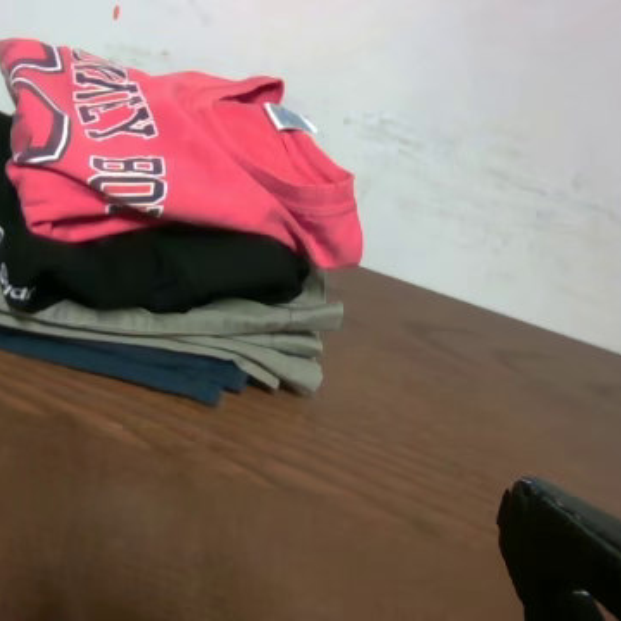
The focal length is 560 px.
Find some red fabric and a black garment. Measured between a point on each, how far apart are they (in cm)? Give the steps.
Red fabric: pixel (147, 149), depth ≈ 34.4 cm
Black garment: pixel (169, 268), depth ≈ 34.0 cm
Offset across the image ≈ 7.5 cm
Depth offset = 34.4 - 34.0 = 0.4 cm
Straight-line distance = √(offset across the image² + depth offset²) = √(7.5² + 0.4²) = 7.5 cm
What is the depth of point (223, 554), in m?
0.28
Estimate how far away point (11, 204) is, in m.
0.33
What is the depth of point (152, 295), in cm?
34.4
